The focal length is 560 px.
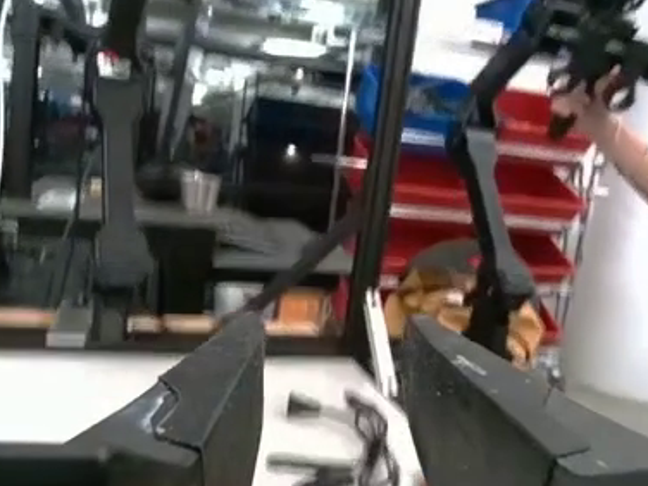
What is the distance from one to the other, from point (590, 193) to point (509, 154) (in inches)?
18.67

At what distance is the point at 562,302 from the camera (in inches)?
116.72

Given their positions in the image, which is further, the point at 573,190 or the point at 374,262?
the point at 573,190

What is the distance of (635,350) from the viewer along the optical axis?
2962mm

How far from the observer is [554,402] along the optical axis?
0.07m

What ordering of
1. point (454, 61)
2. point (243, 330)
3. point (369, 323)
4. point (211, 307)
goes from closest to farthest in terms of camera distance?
point (243, 330) → point (369, 323) → point (211, 307) → point (454, 61)

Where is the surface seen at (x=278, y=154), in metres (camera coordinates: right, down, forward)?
(-0.268, -0.503, 3.167)

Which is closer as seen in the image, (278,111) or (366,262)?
(366,262)

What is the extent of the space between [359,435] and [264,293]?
262 mm

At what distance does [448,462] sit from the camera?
0.271 feet

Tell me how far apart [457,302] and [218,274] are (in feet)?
2.10

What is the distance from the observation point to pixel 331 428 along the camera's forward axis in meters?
0.63

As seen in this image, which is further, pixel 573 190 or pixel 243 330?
pixel 573 190

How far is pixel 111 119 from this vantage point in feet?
2.52

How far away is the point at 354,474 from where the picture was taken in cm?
51.7

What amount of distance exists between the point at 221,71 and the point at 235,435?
3.33 metres

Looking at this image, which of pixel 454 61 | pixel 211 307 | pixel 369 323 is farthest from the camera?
pixel 454 61

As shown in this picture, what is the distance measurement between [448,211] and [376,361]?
1685 mm

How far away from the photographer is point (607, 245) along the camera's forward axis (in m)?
2.92

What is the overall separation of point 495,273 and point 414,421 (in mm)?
800

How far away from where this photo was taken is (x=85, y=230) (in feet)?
3.29

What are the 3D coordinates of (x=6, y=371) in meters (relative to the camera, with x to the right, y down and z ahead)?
(-0.395, 0.160, 0.655)

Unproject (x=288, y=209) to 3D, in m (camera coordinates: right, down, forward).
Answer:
(-0.210, -0.191, 3.190)
